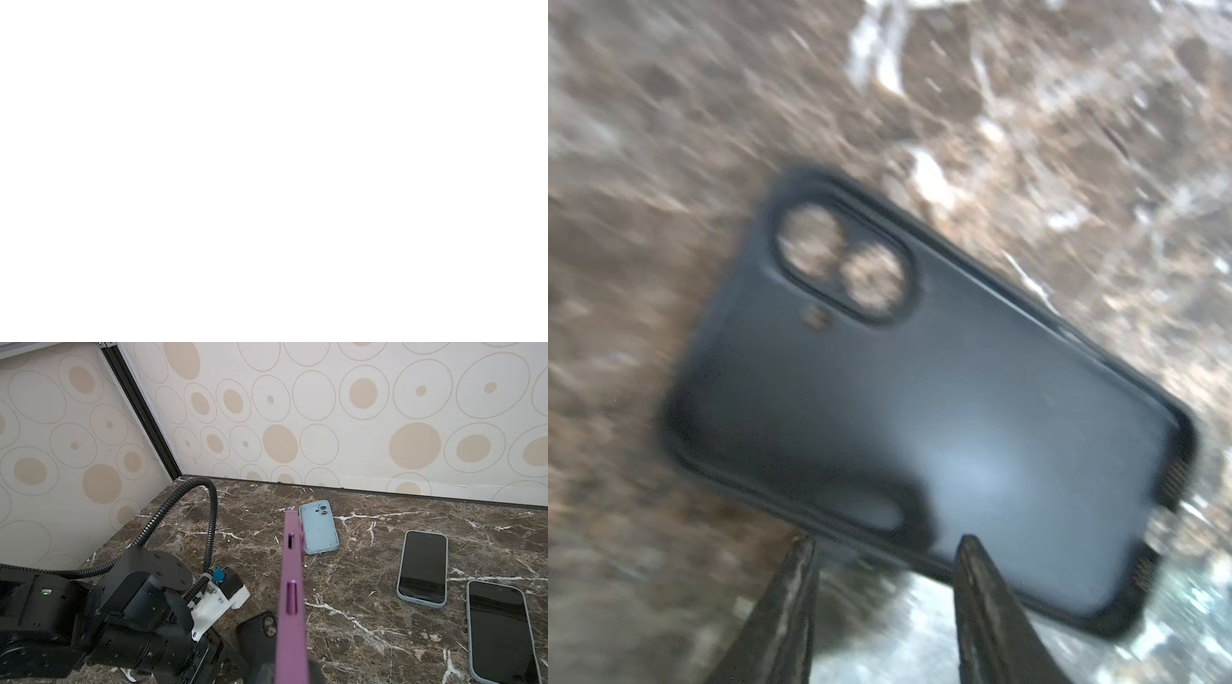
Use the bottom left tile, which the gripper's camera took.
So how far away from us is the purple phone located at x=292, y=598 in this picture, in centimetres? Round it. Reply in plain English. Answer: From the viewpoint of this photo, the purple phone located at x=292, y=598 is 9cm away.
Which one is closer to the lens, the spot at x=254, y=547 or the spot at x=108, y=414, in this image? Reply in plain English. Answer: Of the spot at x=254, y=547 and the spot at x=108, y=414, nearest the camera position is the spot at x=254, y=547.
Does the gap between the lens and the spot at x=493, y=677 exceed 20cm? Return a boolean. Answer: true
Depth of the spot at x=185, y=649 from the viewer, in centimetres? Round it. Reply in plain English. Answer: The estimated depth of the spot at x=185, y=649 from the camera is 32cm.
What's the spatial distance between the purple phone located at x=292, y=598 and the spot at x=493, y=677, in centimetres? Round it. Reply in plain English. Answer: The distance from the purple phone located at x=292, y=598 to the spot at x=493, y=677 is 39cm.
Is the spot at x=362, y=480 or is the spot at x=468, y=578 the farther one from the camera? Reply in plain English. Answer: Depth comparison of the spot at x=362, y=480 and the spot at x=468, y=578: the farther is the spot at x=362, y=480.
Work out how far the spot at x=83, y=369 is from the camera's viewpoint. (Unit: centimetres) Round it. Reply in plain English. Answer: The distance from the camera to the spot at x=83, y=369 is 72cm.
